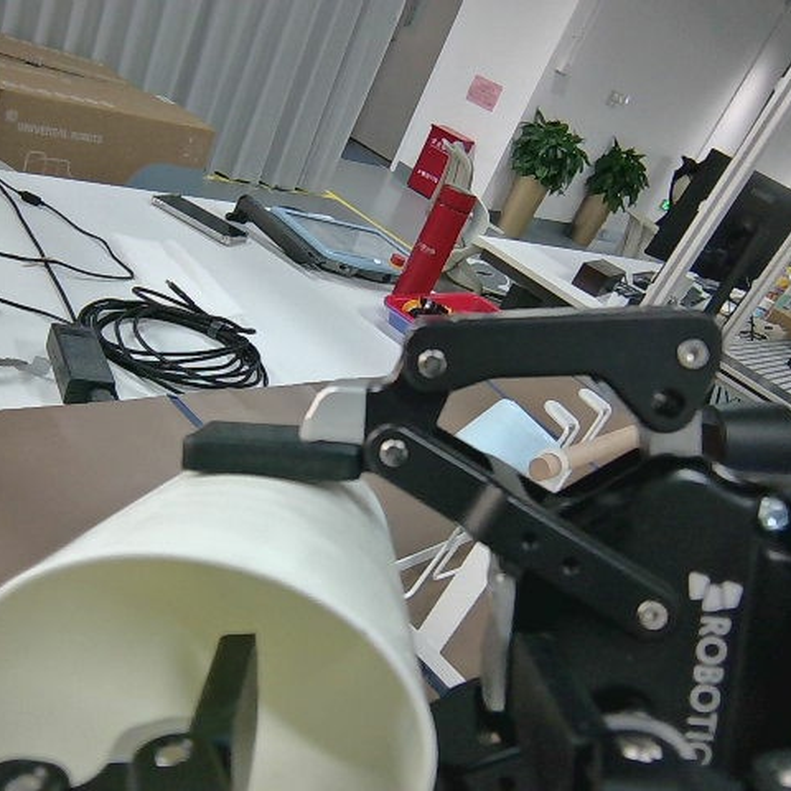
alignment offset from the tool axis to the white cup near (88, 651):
left 64mm, then up 6mm
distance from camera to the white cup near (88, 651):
156mm
